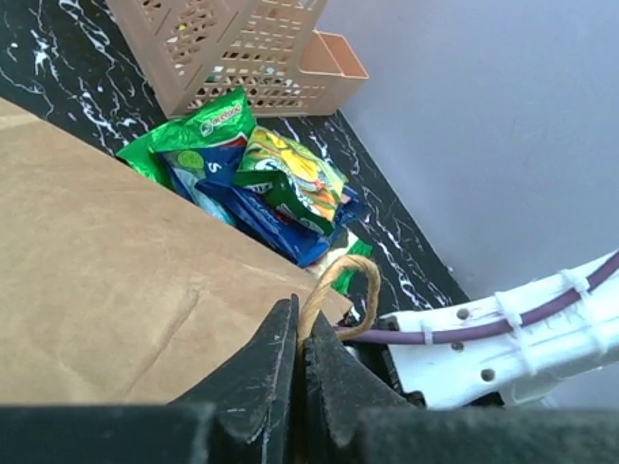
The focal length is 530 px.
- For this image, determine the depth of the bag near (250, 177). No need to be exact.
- 55 cm.
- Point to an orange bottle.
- No orange bottle in this image.
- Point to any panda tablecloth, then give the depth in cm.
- Not in this picture.
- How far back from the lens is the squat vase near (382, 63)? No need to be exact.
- Not in frame.
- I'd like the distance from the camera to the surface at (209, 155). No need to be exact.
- 59 cm.
